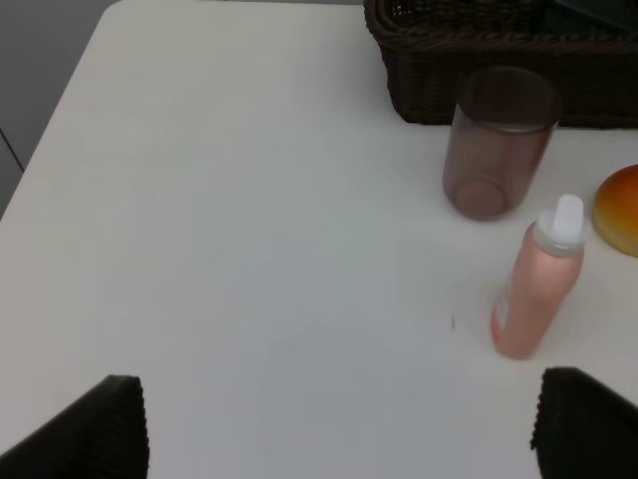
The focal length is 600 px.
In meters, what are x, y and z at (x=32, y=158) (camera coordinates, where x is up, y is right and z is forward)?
(0.067, -0.241, 0.519)

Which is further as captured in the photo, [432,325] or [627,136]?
[627,136]

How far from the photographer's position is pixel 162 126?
0.536 meters

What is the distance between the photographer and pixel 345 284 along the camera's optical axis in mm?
438

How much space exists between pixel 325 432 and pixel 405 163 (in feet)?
0.766

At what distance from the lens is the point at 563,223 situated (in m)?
0.323

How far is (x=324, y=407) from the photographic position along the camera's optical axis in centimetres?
38.5

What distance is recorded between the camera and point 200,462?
0.367 metres

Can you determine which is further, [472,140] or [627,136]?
[627,136]

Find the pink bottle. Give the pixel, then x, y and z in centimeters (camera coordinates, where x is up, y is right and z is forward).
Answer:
(538, 284), at (-2.6, 12.2, 33.6)

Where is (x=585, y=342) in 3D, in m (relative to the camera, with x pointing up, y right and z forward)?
(-0.070, 0.180, 0.409)

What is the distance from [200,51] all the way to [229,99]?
0.252 feet

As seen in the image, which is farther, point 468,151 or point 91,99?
point 91,99

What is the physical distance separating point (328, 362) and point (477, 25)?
377 mm

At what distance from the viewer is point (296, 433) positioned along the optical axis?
14.80 inches

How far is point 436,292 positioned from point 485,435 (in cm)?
10.3

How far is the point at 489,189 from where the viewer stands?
437 millimetres

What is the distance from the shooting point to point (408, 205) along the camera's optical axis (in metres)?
0.479
